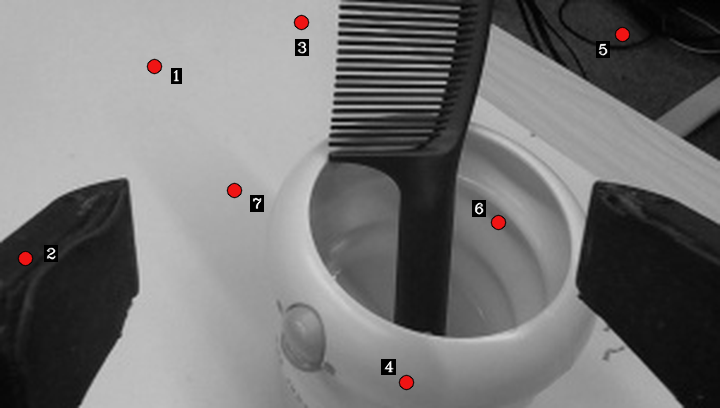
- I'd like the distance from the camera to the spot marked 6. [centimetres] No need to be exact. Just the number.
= 20
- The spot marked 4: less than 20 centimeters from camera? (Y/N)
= Y
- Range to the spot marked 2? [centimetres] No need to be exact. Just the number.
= 6
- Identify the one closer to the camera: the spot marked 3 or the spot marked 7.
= spot marked 7
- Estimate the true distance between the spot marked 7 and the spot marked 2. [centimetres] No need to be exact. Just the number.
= 22
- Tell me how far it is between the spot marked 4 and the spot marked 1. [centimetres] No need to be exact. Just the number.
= 28
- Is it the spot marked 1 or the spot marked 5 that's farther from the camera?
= spot marked 5
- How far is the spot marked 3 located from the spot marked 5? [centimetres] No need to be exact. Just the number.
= 141
